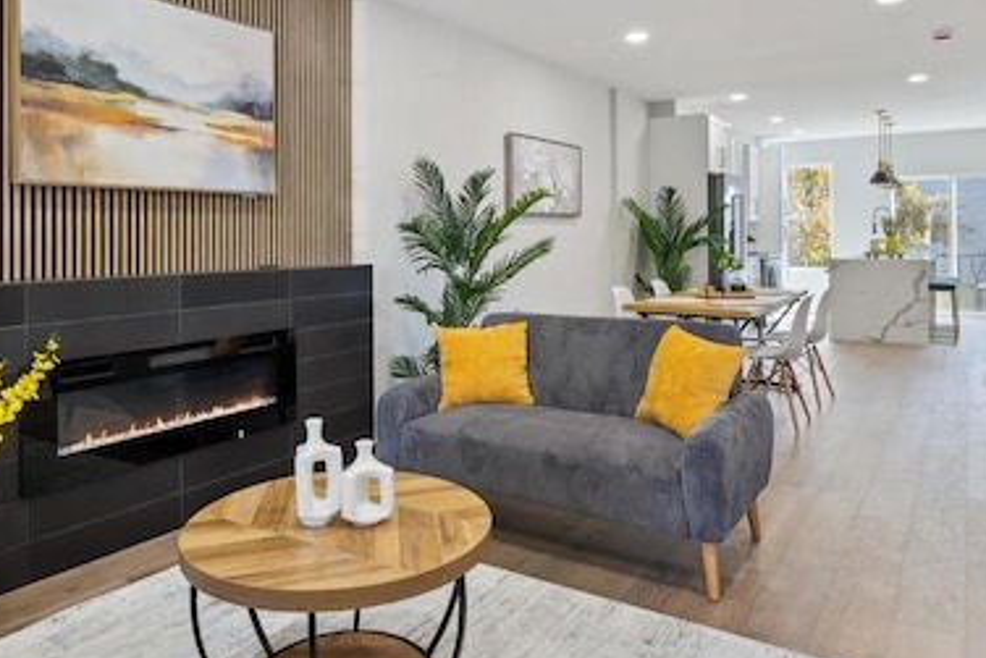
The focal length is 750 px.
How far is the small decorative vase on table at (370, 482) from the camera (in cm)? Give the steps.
Endpoints: (367, 438), (367, 527)
Physical span: about 24.4 cm
Span in the image = 527 - 438 = 89 px
Distance from the camera = focal length * physical span / span in the image = 750 * 24.4 / 89 = 205.6 cm
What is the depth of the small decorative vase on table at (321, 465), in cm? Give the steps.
Endpoints: (318, 416), (318, 528)
Physical span: about 30.7 cm
Span in the image = 528 - 416 = 112 px
Distance from the camera = focal length * physical span / span in the image = 750 * 30.7 / 112 = 205.6 cm
